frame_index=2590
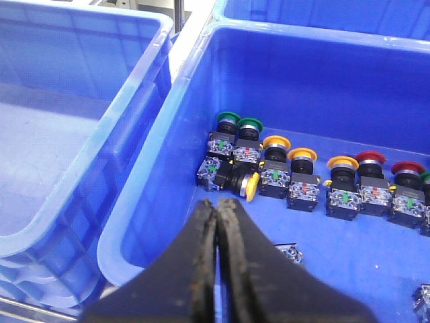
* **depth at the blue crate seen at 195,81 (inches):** 13.9
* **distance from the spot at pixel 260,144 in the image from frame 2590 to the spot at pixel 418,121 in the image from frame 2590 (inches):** 8.1
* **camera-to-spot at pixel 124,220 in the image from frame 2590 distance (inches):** 9.1
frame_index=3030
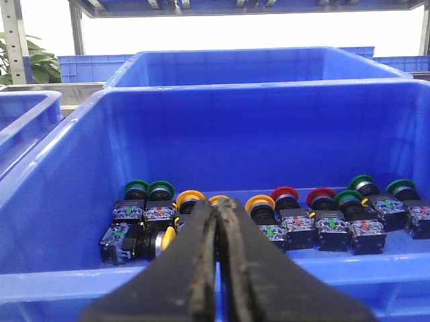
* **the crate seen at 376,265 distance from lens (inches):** 6.1
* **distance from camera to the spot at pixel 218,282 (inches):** 4.9
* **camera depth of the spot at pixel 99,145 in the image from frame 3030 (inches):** 14.9
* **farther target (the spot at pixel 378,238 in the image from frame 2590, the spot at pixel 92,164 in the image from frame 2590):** spot at pixel 378,238 in the image from frame 2590
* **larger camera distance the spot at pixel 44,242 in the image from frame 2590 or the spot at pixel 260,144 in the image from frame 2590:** spot at pixel 260,144 in the image from frame 2590
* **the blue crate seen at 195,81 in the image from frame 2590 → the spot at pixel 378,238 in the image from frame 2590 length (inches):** 11.1
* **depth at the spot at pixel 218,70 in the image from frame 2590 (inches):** 17.2
